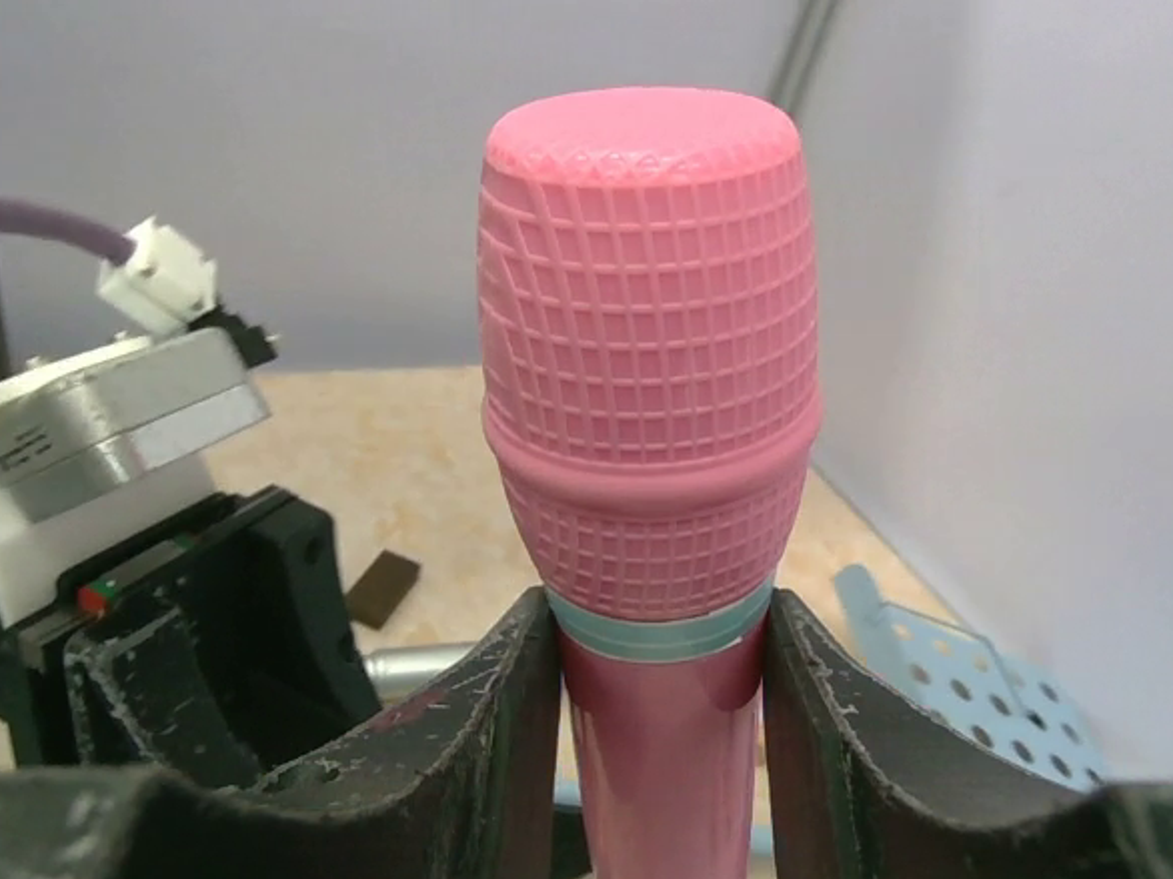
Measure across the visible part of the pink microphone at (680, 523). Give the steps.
Actual size ≈ 3.6 cm
Opposite edges: (521, 529), (793, 520)
Size in the image = √((793 − 521)² + (529 − 520)²) = 272 px
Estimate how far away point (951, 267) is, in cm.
78.8
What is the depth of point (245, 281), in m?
0.742
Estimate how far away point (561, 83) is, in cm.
77.8
